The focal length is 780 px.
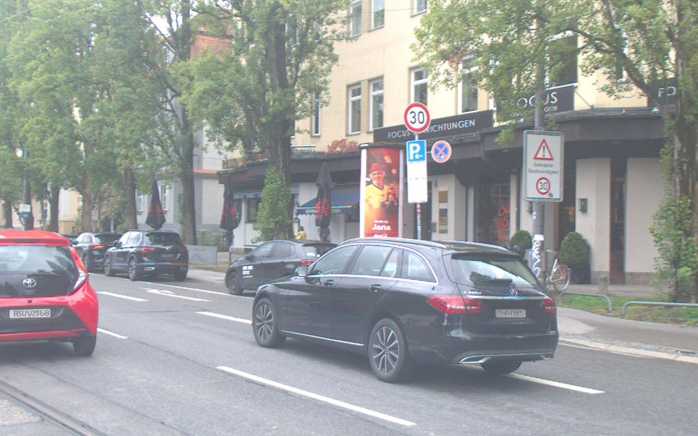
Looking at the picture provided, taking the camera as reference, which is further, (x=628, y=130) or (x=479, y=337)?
(x=628, y=130)

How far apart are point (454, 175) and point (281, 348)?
2085 centimetres

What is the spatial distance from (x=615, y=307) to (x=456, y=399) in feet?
36.1

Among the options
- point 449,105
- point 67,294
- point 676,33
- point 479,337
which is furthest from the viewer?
point 449,105

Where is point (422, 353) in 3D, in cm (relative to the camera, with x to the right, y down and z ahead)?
(72, 127, 767)

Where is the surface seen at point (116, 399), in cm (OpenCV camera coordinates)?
(-210, 157, 704)

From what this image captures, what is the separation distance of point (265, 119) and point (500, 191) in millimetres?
10046

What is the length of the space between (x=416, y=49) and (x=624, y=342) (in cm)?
729

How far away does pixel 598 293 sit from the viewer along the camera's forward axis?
759 inches

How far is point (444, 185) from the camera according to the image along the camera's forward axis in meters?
30.7

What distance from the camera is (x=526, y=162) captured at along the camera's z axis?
1836 centimetres

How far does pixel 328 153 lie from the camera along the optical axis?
35986mm

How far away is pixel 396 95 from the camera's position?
33488 millimetres

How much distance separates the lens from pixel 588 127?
72.0ft

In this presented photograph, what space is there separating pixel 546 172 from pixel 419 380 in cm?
1197

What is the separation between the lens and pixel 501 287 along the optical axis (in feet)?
24.4

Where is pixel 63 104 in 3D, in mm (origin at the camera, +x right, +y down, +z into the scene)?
(-17524, -6666, 47775)

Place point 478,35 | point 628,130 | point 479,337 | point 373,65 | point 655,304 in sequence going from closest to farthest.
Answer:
1. point 479,337
2. point 478,35
3. point 655,304
4. point 628,130
5. point 373,65

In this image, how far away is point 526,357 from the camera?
7.43m

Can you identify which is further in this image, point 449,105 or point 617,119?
point 449,105

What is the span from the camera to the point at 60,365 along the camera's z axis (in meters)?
8.52

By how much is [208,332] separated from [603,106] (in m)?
15.4

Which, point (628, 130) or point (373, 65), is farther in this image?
point (373, 65)
